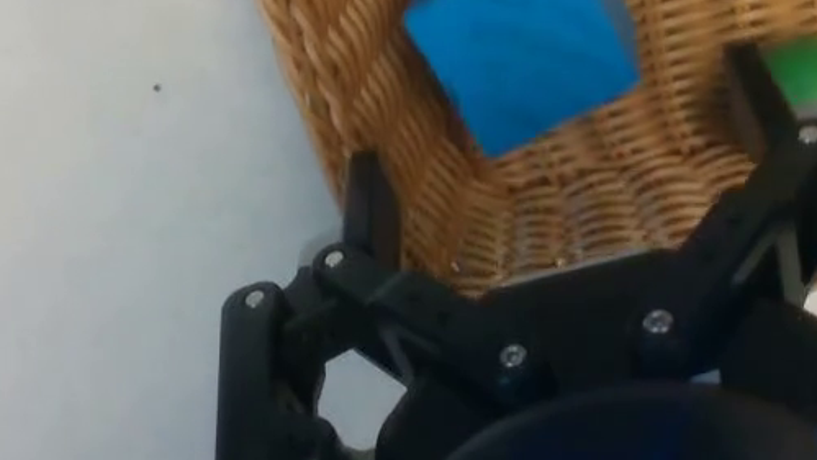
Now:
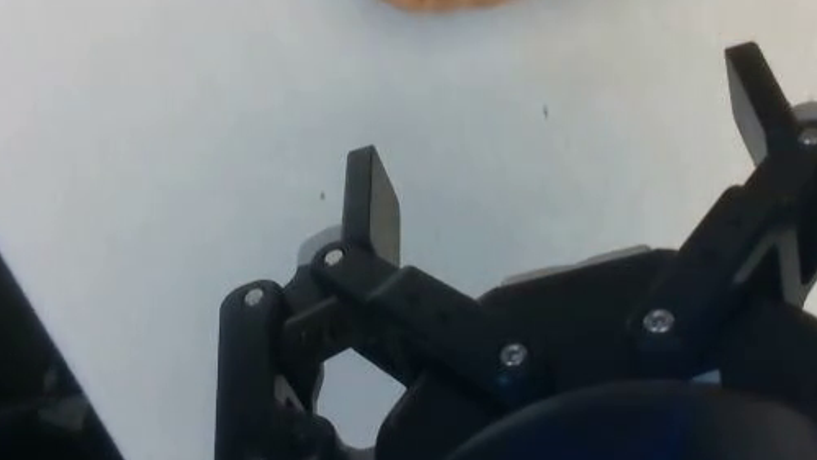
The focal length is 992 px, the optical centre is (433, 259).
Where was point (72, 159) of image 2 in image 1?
[70, 420]
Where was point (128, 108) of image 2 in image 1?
[133, 375]
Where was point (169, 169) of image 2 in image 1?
[174, 430]
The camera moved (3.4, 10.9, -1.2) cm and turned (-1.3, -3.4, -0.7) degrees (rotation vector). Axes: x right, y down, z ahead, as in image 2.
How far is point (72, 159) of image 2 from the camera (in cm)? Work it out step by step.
Match in image 1: (70, 420)
Lens distortion: small
Without the rotation = (70, 420) rotated by (1.3, 3.4, 0.7) degrees = (135, 390)
Shift in y = 390 - 159 = 231 px
Pixels from centre = 390 - 259 = 131 px
Depth = (focal length × move down - pixels from centre × move ahead) / shift = (992 × 10.9 - 131 × (-1.2)) / 231 = (10812.8 - (-157.2)) / 231 = 10970 / 231 = 47.5 cm
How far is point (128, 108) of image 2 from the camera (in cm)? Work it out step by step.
Match in image 1: (133, 375)
Lens distortion: small
Without the rotation = (133, 375) rotated by (1.3, 3.4, 0.7) degrees = (196, 347)
Shift in y = 347 - 108 = 239 px
Pixels from centre = 347 - 259 = 88 px
Depth = (focal length × move down - pixels from centre × move ahead) / shift = (992 × 10.9 - 88 × (-1.2)) / 239 = (10812.8 - (-105.6)) / 239 = 10918.4 / 239 = 45.7 cm
